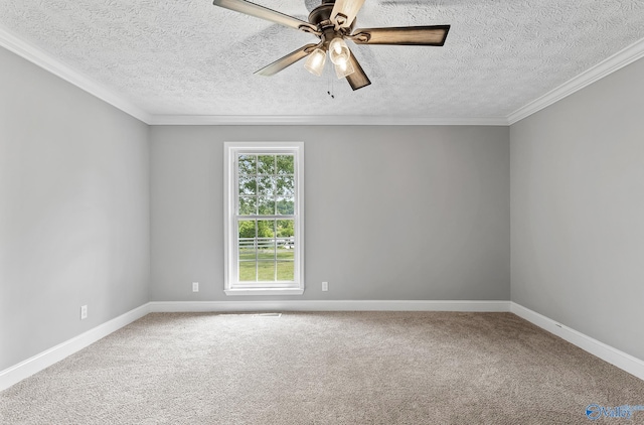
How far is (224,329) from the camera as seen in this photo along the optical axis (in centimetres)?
356

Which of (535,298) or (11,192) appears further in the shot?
(535,298)

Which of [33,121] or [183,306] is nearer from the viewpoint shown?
[33,121]

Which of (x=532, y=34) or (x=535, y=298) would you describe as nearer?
(x=532, y=34)

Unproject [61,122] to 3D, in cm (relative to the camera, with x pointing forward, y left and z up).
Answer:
(283, 222, 77)

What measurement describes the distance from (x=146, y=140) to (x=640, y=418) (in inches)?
203

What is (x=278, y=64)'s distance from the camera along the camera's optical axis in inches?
87.2

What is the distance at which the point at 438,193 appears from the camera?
4.28 meters

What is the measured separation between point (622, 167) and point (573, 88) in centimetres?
92

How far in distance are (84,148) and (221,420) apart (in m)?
2.69

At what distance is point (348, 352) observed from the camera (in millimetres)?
2951

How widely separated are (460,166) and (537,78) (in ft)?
4.64

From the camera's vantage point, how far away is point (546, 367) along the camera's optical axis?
2.68m

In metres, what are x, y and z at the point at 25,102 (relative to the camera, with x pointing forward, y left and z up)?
(2.50, 2.23, 0.83)

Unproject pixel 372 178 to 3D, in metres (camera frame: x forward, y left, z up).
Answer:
(4.28, -0.65, 0.43)

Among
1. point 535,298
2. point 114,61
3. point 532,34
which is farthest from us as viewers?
point 535,298

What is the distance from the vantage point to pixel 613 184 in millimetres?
2732

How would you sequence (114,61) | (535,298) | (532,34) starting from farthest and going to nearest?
(535,298)
(114,61)
(532,34)

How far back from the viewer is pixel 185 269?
4.24m

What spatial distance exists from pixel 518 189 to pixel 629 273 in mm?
1640

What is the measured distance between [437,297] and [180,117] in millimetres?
3970

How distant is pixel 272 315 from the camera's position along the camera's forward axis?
4.05m

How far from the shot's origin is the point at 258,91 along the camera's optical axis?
3.34m
